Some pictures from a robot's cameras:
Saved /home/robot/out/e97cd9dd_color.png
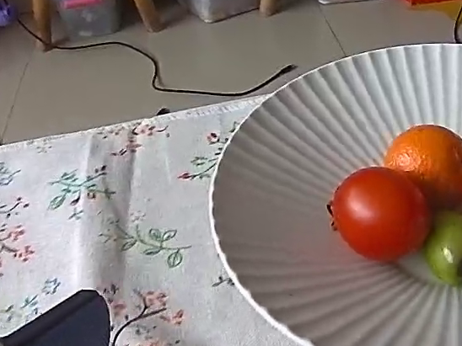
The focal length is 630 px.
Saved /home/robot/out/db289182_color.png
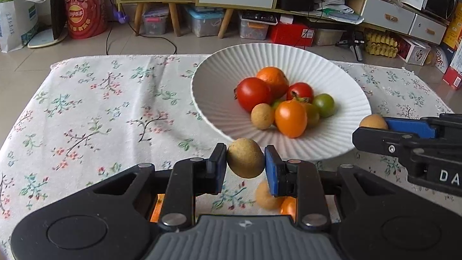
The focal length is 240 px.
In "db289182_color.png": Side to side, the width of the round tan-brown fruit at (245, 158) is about 0.022 m.
